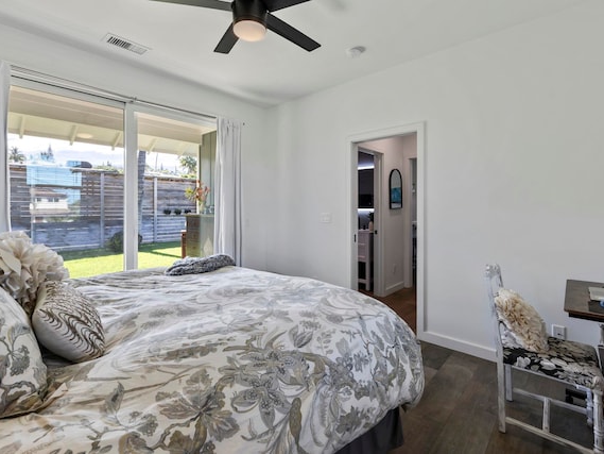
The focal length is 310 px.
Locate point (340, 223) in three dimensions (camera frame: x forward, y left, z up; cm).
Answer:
(375, -46, 4)

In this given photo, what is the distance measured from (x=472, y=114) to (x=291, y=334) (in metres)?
2.58

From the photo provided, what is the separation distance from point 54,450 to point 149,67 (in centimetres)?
338

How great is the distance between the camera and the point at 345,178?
12.0 feet

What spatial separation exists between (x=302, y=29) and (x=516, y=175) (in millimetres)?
2127

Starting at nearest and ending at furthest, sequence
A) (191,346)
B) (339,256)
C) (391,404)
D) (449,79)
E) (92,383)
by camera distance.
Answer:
(92,383)
(191,346)
(391,404)
(449,79)
(339,256)

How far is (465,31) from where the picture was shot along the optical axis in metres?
2.57

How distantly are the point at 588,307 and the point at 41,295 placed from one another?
233 centimetres

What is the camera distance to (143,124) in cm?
330

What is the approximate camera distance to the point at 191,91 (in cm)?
355

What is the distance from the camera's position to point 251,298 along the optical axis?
1.58 meters

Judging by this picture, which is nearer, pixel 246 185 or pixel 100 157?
pixel 100 157

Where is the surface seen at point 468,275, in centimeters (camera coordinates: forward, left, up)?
(278, -150, -44)

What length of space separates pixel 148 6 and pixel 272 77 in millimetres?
1438

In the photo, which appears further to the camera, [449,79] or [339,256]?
[339,256]

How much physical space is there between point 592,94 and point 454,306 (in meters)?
1.92

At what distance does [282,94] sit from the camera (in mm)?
3929

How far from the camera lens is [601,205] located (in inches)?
85.5

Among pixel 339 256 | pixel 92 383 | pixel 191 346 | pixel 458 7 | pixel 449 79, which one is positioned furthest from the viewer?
pixel 339 256

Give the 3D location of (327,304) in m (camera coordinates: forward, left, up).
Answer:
(1.48, -0.12, -0.37)

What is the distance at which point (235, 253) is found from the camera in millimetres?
3834

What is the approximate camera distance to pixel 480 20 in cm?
243

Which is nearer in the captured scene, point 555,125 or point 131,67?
point 555,125
